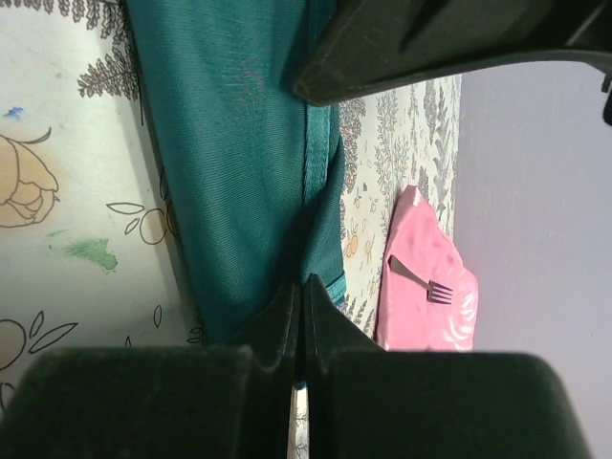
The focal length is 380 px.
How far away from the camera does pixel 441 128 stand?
0.42 metres

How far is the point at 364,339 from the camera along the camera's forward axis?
8.3 cm

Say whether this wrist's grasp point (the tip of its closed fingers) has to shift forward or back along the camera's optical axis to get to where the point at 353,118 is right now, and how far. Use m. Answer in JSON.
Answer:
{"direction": "forward", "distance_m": 0.060}

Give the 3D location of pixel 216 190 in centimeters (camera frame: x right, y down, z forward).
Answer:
(-2.6, -1.3, 11.0)

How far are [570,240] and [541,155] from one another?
118 mm

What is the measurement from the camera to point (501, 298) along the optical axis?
0.55 metres

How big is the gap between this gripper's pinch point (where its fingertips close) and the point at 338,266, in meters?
0.03

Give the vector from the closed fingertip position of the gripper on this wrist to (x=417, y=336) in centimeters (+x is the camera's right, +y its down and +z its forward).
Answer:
(10.8, 7.9, 21.0)

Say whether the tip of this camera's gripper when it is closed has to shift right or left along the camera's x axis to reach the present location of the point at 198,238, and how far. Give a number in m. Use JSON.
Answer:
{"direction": "left", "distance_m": 0.030}

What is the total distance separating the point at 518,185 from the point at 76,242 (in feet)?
1.80

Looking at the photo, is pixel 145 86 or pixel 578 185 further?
pixel 578 185

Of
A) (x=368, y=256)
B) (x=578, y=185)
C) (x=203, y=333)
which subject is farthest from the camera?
(x=578, y=185)

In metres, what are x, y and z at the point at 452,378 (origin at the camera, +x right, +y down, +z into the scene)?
(0.013, 0.012, 0.032)

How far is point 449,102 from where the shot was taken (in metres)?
0.45

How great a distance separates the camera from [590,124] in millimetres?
456

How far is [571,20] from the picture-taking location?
11.5 cm

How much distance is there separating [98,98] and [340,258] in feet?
0.37

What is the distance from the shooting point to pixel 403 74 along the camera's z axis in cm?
12.2

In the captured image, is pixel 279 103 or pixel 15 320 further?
pixel 279 103

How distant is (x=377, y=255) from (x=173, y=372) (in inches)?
9.37

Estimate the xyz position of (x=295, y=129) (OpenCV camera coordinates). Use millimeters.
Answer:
(-4, -38, 137)

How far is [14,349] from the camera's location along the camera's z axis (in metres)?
0.07

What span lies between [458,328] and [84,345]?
520 millimetres

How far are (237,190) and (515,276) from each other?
0.53 m

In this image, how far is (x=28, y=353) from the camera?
7.7cm

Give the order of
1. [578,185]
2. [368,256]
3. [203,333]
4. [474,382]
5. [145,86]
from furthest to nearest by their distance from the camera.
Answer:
[578,185] > [368,256] > [203,333] > [145,86] > [474,382]
